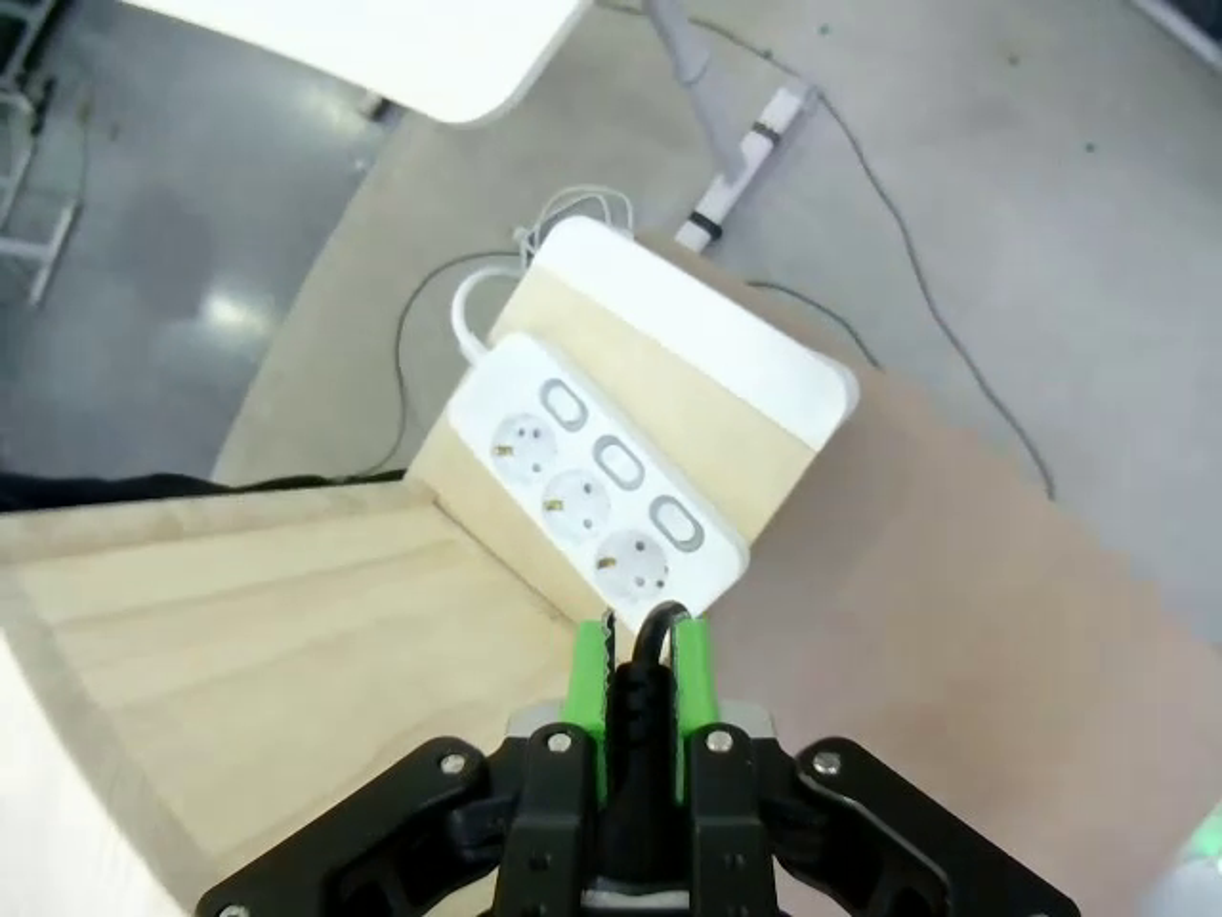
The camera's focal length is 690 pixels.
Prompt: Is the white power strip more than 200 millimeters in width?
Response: No.

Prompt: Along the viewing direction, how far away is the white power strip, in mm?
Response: ~349 millimeters.

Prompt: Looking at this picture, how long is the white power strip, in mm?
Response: ~176 millimeters.

